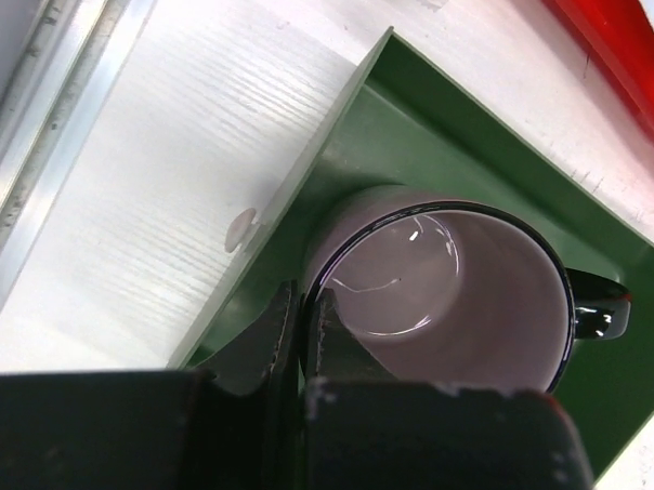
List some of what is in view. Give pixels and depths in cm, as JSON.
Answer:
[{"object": "mug", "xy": [455, 306], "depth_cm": 19.0}, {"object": "green tray", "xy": [467, 145], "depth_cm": 20.7}]

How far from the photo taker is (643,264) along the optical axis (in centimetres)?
20.4

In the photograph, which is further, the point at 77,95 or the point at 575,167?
the point at 575,167

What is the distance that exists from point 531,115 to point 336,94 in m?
0.101

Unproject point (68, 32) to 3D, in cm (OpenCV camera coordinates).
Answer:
(-12.1, -9.9, 19.6)

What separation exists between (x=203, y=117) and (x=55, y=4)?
8.6 centimetres

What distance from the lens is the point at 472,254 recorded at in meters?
0.179

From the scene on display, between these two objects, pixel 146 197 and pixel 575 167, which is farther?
pixel 575 167

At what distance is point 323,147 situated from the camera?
150mm

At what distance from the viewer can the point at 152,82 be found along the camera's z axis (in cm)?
19.6

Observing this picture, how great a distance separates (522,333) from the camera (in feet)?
0.510

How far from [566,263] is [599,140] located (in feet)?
0.222

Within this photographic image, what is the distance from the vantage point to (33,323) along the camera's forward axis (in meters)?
0.212

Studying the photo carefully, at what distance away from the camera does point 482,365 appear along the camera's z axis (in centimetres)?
16.6

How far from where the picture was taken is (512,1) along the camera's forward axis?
0.205m

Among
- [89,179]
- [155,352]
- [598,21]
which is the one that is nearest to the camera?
[598,21]

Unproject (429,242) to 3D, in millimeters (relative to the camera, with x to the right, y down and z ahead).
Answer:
(46, -1, 193)

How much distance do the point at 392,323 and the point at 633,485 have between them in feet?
0.726
